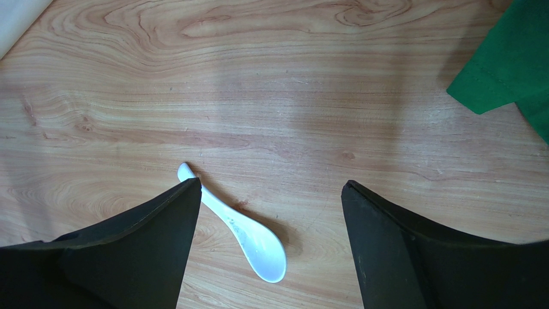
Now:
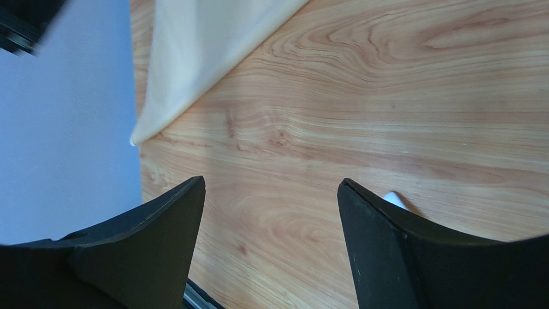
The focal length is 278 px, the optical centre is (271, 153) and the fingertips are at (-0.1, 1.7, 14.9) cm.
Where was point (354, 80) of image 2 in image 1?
[136, 63]
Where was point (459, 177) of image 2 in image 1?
[224, 145]
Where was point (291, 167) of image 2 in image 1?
[102, 151]
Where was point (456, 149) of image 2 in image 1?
[219, 122]
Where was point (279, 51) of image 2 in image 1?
[60, 30]
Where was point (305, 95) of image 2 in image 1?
[96, 78]
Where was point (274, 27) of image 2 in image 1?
[47, 1]
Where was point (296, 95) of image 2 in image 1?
[88, 79]
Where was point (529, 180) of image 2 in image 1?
[261, 141]
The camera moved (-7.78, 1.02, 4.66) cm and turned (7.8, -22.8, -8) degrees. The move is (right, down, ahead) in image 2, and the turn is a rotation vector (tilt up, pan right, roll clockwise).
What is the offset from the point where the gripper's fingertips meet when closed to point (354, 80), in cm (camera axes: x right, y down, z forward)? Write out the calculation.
Same point in image 1: (136, 63)
Lens distortion: small
Without the rotation = (136, 63) rotated by (-7.8, 22.8, 8) degrees = (267, 101)
Parallax in x = 267 − 354 = -87 px
Pixels from centre = 267 − 271 = -4 px
Depth = (focal length × move right − pixels from centre × move ahead) ÷ parallax = (278 × (-7.78) − (-4) × 4.66) ÷ (-87) = (-2162.84 − (-18.64)) ÷ (-87) = -2144.2 ÷ (-87) = 24.6 cm
Right of the camera ≈ 7.4 cm
Down from the camera ≈ -6.6 cm
Offset = (right, down, depth) − fingertips = (7.4, -6.6, 24.6) − (-0.1, 1.7, 14.9) = (7.5, -8.3, 9.7) cm
Between the fingers? no
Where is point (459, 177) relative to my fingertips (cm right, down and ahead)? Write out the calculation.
Same point in image 1: (224, 145)
Lens distortion: small
Without the rotation = (224, 145) rotated by (-7.8, 22.8, 8) degrees = (335, 185)
Parallax in x = 335 − 459 = -124 px
Pixels from centre = 335 − 271 = 64 px
Depth = (focal length × move right − pixels from centre × move ahead) ÷ parallax = (278 × (-7.78) − 64 × 4.66) ÷ (-124) = (-2162.84 − 298.24) ÷ (-124) = -2461.08 ÷ (-124) = 19.8 cm
Right of the camera ≈ 13.6 cm
Down from the camera ≈ 1.8 cm
Offset = (right, down, depth) − fingertips = (13.6, 1.8, 19.8) − (-0.1, 1.7, 14.9) = (13.7, 0.1, 4.9) cm
Between the fingers? no
